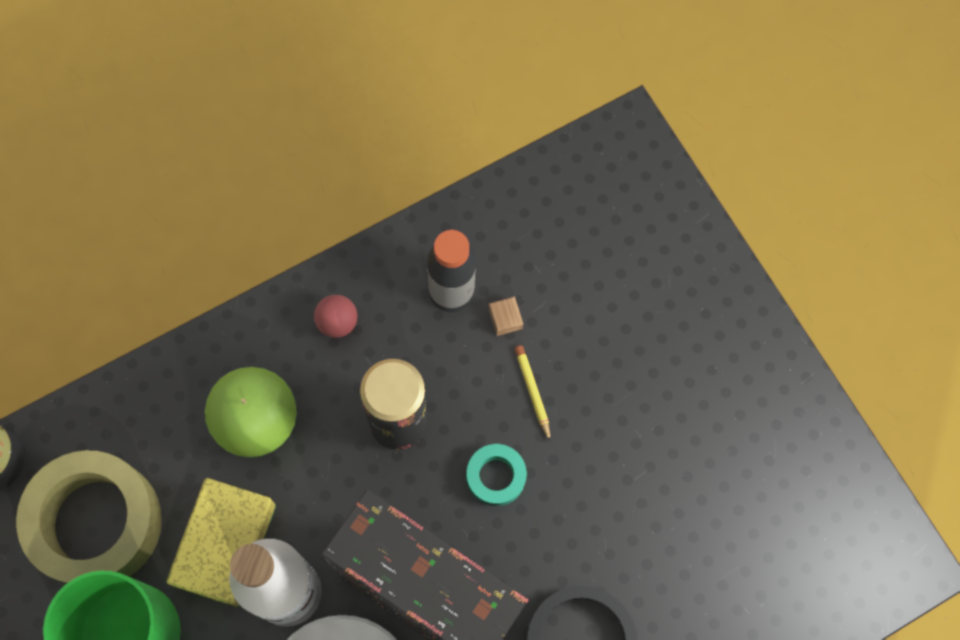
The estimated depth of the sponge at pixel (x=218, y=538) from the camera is 115.3 centimetres.
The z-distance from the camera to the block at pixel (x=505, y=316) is 123.6 centimetres.
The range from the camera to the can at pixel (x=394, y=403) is 109.2 centimetres.
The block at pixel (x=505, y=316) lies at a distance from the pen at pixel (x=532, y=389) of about 7.3 centimetres.
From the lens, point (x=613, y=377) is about 124.1 centimetres away.
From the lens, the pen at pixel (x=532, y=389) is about 122.7 centimetres away.
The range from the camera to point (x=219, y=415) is 115.3 centimetres.
